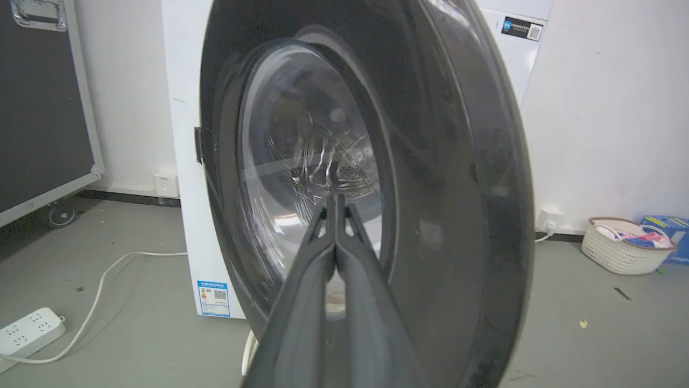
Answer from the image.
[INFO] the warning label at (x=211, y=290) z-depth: 23.7 inches
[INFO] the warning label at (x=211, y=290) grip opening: 2.6 inches
